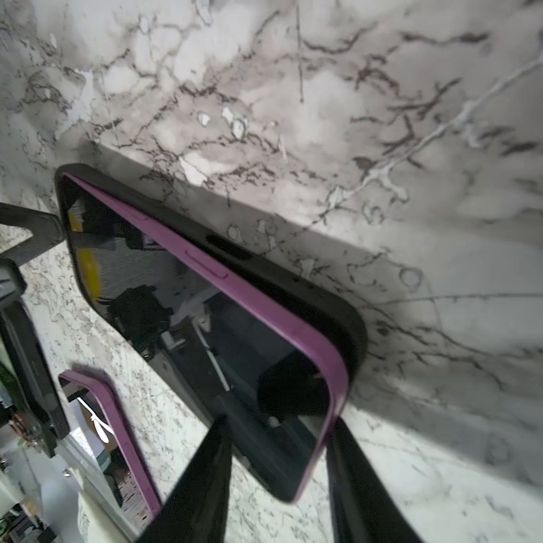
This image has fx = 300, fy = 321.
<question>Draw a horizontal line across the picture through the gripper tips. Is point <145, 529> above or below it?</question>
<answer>Below.</answer>
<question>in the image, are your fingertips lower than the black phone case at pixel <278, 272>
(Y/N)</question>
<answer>Y.</answer>
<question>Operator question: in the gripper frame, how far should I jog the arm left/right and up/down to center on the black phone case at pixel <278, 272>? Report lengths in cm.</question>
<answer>right 0.1 and up 4.0</answer>
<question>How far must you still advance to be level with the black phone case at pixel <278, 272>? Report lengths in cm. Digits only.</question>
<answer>2.5</answer>
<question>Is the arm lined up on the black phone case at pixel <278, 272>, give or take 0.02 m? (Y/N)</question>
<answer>N.</answer>
